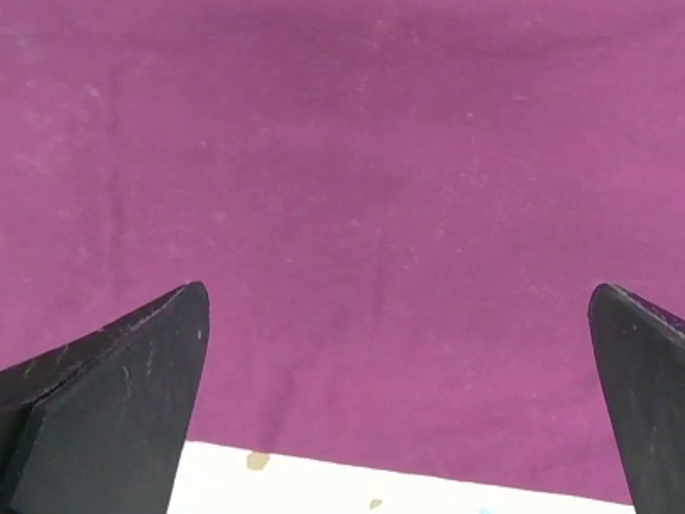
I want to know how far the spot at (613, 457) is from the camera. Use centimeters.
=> 31.3cm.
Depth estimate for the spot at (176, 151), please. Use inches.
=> 11.5in.
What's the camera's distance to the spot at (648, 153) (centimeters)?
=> 25.8cm.
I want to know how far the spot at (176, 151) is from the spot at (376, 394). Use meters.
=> 0.144m.
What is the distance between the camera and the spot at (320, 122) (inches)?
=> 10.9in.
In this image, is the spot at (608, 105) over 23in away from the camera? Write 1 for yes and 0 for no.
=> 0
